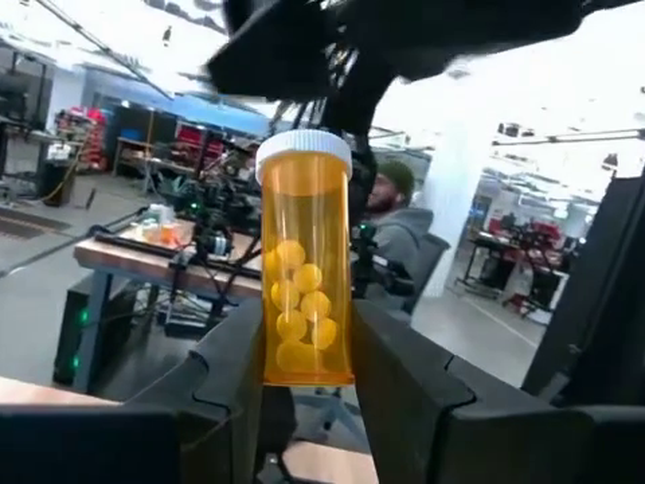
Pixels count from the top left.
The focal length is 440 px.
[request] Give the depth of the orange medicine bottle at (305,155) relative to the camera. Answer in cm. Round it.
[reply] 11cm.
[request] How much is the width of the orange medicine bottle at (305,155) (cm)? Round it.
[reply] 2cm.
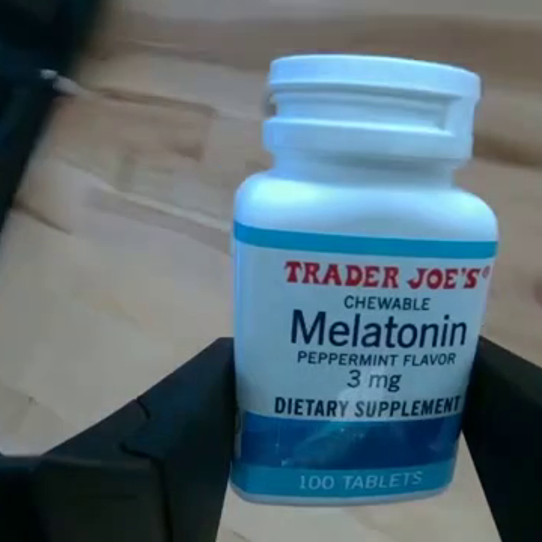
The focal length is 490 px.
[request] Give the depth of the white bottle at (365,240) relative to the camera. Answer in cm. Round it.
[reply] 8cm.
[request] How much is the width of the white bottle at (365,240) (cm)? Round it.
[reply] 4cm.
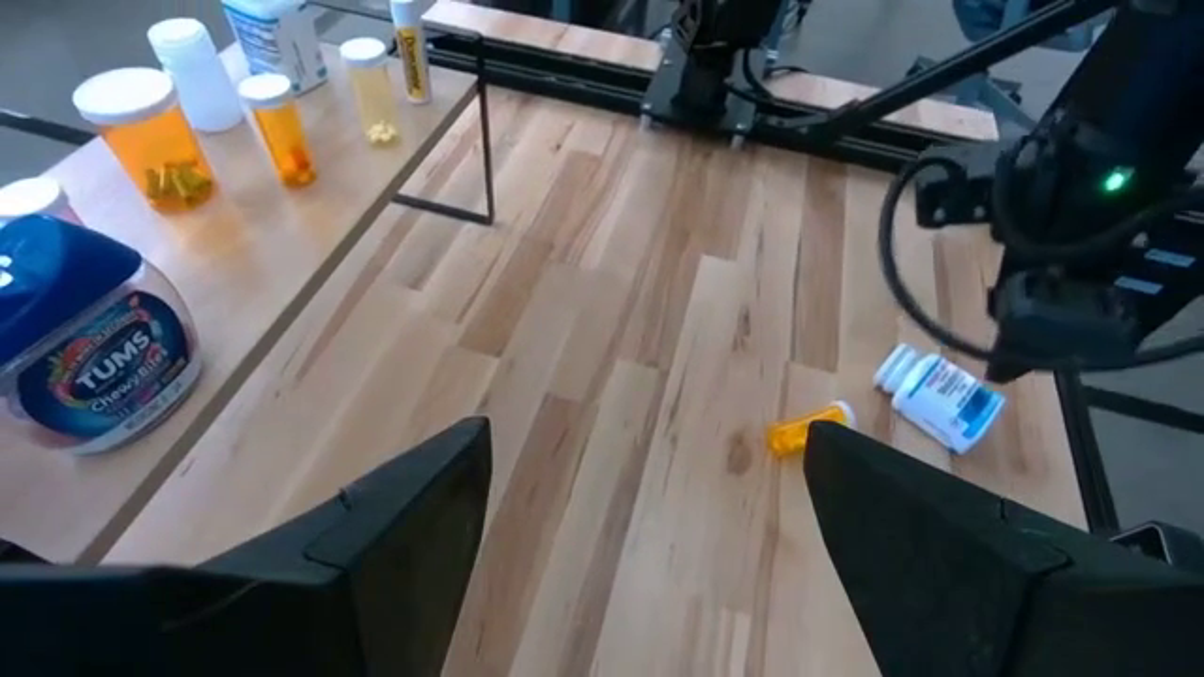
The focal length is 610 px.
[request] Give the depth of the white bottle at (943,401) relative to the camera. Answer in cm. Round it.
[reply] 44cm.
